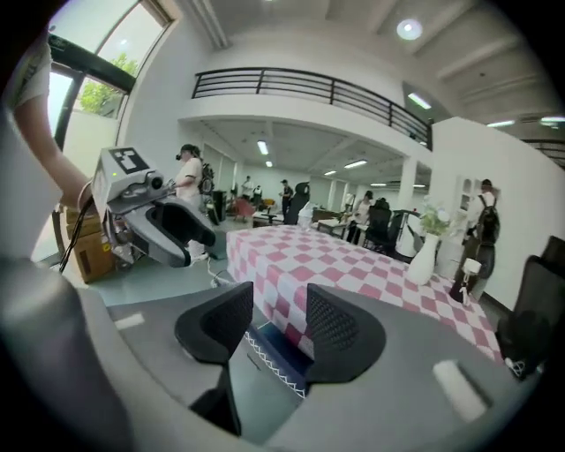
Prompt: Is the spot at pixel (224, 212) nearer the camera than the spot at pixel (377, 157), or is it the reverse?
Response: The spot at pixel (377, 157).

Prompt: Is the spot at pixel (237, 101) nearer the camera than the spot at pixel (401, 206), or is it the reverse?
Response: The spot at pixel (237, 101).

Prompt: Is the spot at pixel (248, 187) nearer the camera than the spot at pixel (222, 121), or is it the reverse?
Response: The spot at pixel (222, 121).

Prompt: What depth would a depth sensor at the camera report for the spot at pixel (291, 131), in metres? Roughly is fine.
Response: 3.0 metres.

